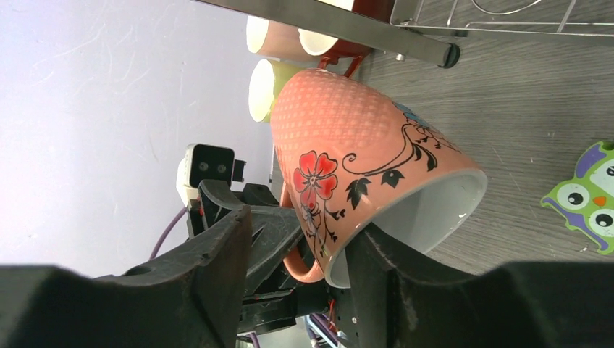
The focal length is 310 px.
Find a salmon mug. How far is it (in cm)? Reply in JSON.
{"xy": [376, 170], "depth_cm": 11.2}
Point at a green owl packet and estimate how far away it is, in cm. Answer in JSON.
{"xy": [581, 197], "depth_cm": 20.4}
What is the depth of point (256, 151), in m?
0.725
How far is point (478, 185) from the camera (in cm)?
13.0
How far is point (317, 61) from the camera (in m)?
0.490
